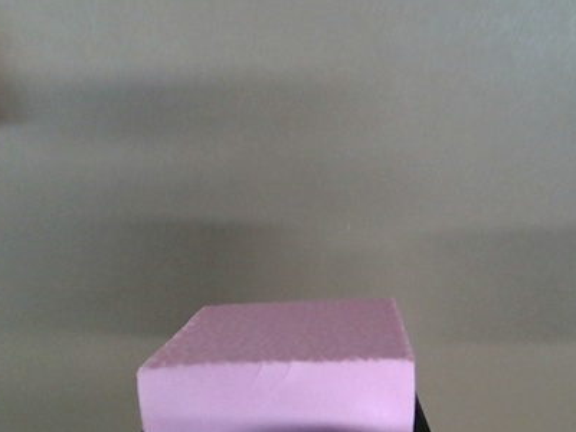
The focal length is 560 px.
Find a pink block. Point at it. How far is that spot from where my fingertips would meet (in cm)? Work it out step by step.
Where the fingertips would meet: pixel (293, 411), depth ≈ 16.4 cm
Pink block: pixel (277, 406), depth ≈ 11.6 cm
Ahead = object depth − fingertip depth = 11.6 − 16.4 = -4.8 cm
Right of the fingertips ≈ 0.0 cm
Down from the fingertips ≈ -1.8 cm
Straight-line distance = √(ahead² + right² + down²) = √((-4.8)² + 0.0² + (-1.8)²) = 5.1 cm
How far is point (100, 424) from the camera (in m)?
0.343
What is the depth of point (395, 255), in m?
0.300
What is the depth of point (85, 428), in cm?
34.5
